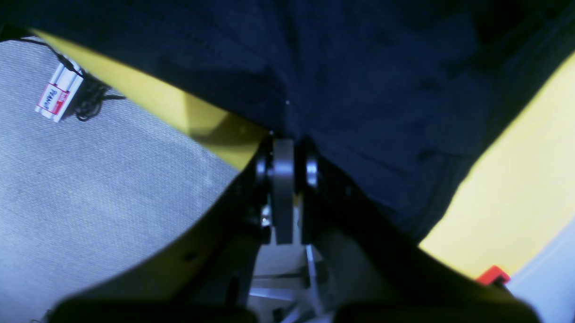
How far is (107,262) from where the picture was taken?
3.444 feet

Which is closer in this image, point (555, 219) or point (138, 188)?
point (555, 219)

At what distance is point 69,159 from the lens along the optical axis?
84.0 centimetres

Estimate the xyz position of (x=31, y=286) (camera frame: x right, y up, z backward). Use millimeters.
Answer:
(-1026, -502, -1027)

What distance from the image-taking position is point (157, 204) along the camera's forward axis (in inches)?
38.61

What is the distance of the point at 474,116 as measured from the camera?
15.9 cm

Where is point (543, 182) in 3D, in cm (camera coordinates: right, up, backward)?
(20.4, -1.7, -20.0)

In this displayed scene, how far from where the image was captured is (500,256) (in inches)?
9.61

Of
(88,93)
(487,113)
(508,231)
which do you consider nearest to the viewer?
(487,113)

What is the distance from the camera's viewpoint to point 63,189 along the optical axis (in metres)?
0.878

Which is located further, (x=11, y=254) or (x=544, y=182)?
(x=11, y=254)

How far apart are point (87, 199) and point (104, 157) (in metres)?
0.185

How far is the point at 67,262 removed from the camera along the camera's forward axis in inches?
39.81

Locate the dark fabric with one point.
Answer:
[366,87]

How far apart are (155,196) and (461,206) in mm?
999

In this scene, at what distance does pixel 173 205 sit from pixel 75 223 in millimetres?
342

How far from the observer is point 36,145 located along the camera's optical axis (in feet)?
2.624

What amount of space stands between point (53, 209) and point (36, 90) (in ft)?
1.375
